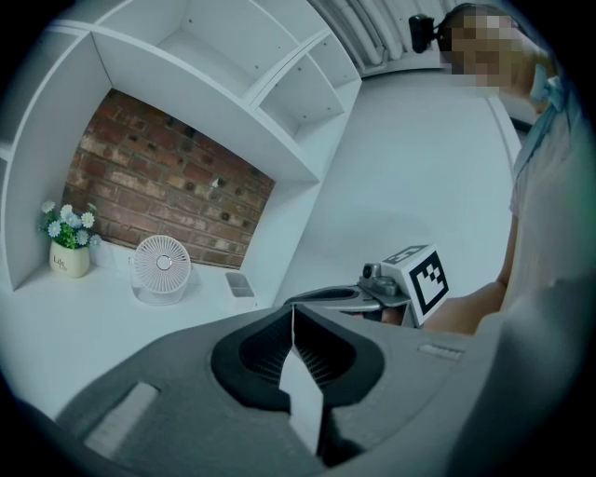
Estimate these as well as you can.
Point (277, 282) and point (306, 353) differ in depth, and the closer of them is point (306, 353).
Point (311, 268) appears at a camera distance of 29.3 in.
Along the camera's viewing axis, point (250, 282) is 20.6 in out.
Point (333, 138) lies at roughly 17.0 in from the camera.
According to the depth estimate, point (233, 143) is 14.5 in from the camera.
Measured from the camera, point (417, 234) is 18.6 in away.
